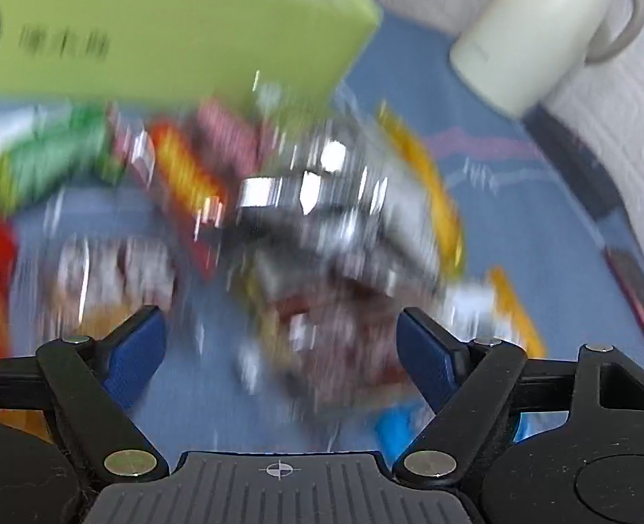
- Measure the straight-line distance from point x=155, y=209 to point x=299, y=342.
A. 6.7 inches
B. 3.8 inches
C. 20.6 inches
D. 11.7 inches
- B. 3.8 inches
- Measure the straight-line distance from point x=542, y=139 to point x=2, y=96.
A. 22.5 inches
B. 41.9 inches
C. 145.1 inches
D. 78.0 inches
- A. 22.5 inches
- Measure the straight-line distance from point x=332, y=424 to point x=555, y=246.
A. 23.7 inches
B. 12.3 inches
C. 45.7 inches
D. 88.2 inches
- B. 12.3 inches
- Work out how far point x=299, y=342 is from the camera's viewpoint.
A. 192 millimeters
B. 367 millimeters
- A. 192 millimeters
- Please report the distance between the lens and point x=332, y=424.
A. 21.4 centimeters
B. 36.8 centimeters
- A. 21.4 centimeters
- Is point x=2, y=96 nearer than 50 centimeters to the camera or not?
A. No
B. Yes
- B. Yes
